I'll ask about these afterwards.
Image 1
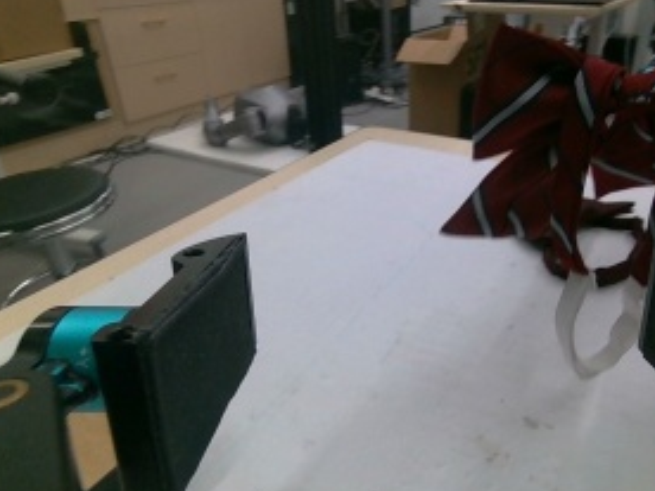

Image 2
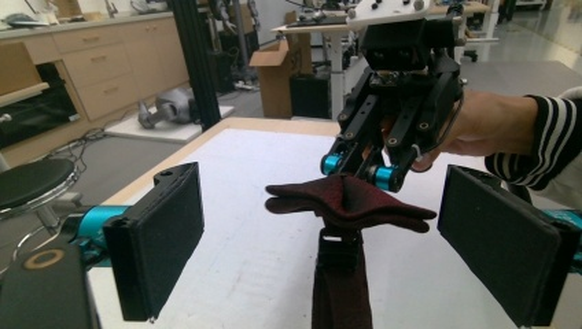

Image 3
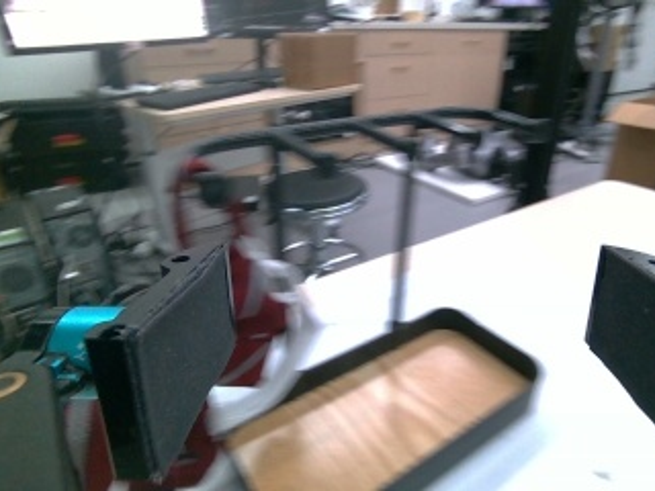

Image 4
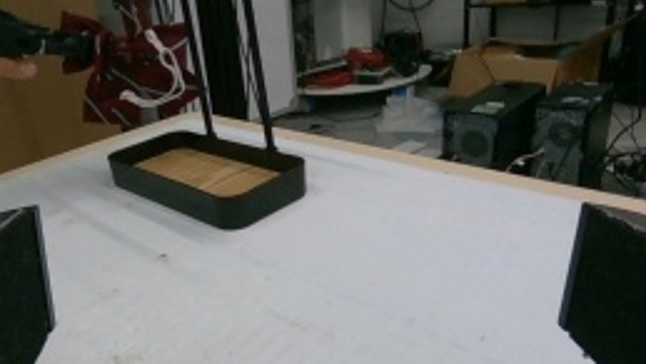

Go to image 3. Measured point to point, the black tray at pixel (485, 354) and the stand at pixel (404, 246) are 11.5 cm apart.
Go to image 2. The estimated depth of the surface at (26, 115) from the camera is 216.5 cm.
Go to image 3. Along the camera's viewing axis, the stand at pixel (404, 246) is 29.6 cm out.
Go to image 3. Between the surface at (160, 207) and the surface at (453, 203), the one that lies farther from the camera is the surface at (453, 203).
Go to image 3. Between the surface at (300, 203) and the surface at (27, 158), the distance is 180.5 cm.
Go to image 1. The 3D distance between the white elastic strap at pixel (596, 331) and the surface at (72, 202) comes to 111.5 cm.
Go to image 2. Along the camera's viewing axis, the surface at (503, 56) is 342.7 cm out.
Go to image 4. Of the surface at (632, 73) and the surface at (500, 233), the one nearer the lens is the surface at (500, 233).
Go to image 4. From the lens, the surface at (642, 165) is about 197.9 cm away.
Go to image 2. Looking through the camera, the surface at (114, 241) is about 6.1 cm away.
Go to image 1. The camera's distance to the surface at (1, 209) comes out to 116.1 cm.
